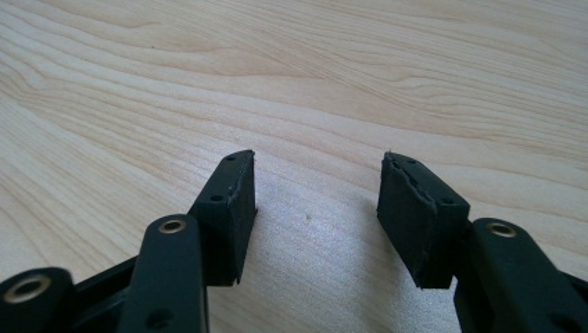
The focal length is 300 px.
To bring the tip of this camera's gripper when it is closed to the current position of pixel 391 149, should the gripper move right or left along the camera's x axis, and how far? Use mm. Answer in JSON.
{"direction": "right", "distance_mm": 33}

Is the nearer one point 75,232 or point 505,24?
point 75,232

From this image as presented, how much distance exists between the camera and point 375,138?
0.426 feet

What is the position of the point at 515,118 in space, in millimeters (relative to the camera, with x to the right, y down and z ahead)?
(102, -22, 137)

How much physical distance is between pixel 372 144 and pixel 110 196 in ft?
0.344

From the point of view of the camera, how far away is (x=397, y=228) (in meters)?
0.084

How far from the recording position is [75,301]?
2.29 inches

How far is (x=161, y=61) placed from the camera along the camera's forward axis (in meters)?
0.156

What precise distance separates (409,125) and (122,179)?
12.1 cm

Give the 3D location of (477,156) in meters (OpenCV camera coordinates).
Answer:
(0.077, -0.005, 0.125)

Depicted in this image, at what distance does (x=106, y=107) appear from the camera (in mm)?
136

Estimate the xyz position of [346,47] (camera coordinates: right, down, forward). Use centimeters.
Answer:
(2.9, -6.6, 16.6)

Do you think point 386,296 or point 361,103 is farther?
point 361,103

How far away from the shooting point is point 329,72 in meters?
0.154

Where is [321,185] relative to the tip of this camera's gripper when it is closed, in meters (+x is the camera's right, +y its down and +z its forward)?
(0.002, -0.001, 0.004)

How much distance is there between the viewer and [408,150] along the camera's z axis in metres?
0.126

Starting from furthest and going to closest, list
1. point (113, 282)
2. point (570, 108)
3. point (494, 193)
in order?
1. point (570, 108)
2. point (494, 193)
3. point (113, 282)

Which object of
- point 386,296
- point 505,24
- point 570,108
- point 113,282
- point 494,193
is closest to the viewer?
point 113,282

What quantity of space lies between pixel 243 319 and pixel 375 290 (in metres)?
0.041

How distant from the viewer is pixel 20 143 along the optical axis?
0.124 metres

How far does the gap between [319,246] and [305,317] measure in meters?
0.023

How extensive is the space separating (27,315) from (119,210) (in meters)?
0.064

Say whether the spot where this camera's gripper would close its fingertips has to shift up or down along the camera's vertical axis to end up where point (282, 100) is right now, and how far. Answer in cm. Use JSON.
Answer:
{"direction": "up", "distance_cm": 4.0}

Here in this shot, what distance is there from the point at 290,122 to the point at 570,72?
0.490 feet

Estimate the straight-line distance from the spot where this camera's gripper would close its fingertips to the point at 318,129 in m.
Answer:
0.032

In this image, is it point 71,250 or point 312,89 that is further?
point 312,89

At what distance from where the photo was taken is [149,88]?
0.144 meters
